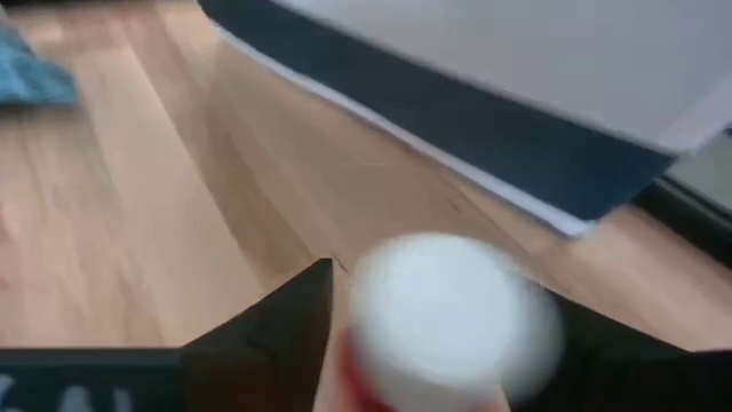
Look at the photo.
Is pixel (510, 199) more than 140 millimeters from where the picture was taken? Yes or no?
yes
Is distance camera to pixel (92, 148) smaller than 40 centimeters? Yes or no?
yes
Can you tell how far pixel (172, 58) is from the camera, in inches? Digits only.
12.3
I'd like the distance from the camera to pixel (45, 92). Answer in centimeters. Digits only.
23.3
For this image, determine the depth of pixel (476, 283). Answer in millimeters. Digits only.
94
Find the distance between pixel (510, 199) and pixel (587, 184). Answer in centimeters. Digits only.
5.5
